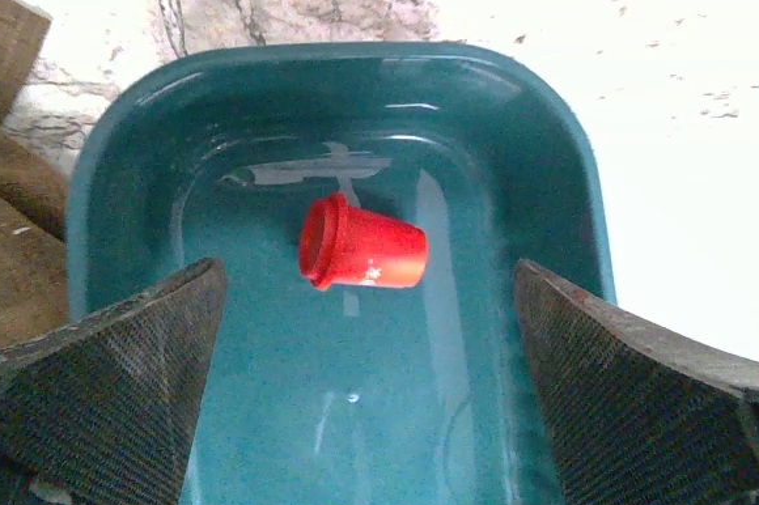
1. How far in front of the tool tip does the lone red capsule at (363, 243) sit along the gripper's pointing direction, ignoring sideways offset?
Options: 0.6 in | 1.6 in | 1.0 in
1.0 in
